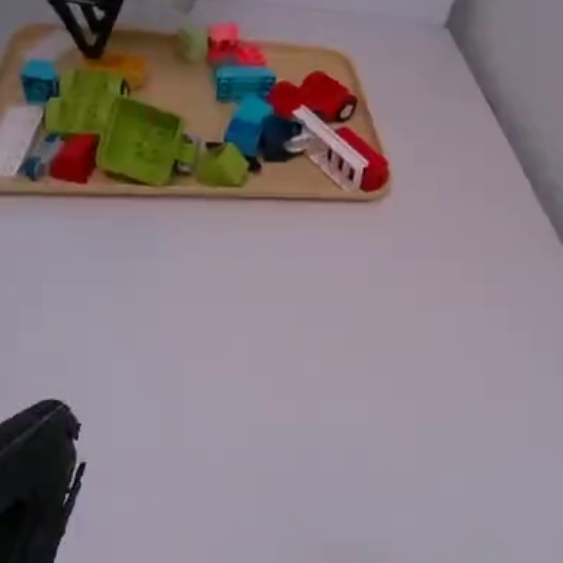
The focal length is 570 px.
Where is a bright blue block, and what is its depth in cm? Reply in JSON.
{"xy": [40, 74], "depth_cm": 53.3}
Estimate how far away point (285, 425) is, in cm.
38.1
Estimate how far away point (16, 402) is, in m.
0.35
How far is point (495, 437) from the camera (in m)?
0.41
